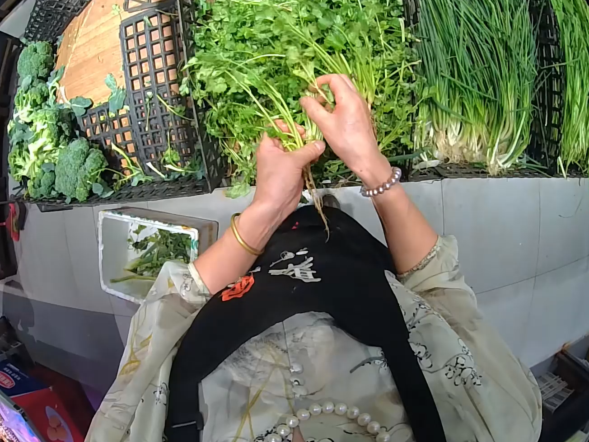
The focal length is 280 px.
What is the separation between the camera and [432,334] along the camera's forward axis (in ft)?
0.629

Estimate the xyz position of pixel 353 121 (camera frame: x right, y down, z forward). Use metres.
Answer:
(0.069, -0.112, 0.298)

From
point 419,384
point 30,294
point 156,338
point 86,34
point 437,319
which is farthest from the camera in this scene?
point 30,294

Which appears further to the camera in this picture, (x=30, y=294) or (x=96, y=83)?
(x=30, y=294)

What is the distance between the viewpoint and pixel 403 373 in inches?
6.92

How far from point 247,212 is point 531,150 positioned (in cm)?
69.0

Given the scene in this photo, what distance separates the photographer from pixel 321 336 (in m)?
0.221

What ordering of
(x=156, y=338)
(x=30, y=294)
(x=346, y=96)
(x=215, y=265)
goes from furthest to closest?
1. (x=30, y=294)
2. (x=215, y=265)
3. (x=346, y=96)
4. (x=156, y=338)

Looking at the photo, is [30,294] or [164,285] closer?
[164,285]

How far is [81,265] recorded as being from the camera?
1477 mm

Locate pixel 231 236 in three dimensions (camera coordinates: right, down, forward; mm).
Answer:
(-78, 20, 342)

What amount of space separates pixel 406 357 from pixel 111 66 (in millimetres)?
703

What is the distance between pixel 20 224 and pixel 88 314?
3.090ft

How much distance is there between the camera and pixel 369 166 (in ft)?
1.029

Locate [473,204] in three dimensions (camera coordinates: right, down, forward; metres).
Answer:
(0.874, -0.071, 1.150)

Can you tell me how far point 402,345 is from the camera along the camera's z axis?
19.9 cm

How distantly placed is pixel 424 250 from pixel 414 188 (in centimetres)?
115.0

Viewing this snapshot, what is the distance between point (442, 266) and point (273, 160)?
0.255 meters

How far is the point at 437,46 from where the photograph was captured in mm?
373

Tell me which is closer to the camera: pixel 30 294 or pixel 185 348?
pixel 185 348

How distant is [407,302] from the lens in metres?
0.236

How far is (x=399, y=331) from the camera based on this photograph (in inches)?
8.26

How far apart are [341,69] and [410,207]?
0.217m
